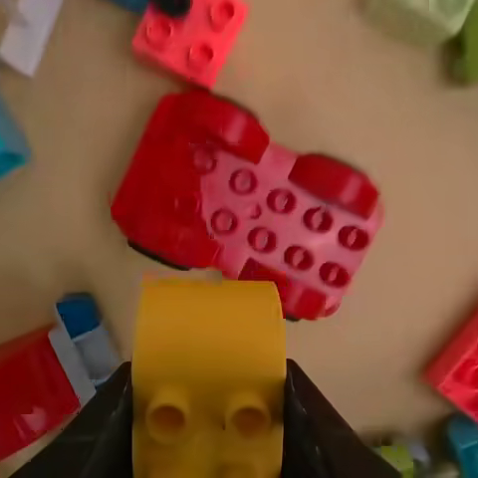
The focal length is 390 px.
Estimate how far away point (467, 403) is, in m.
0.171
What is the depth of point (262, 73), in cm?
15.2
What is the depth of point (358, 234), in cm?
14.1
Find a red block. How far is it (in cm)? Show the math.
Location: (215, 199)
Opposite edges: (136, 153), (362, 259)
Size in the image = √((362 − 136)² + (259 − 153)²) = 250 px
Physical size ≈ 9.0 cm
Distance from the camera = focal length × physical size ÷ size in the image = 390 × 9.0 ÷ 250 = 14.0 cm
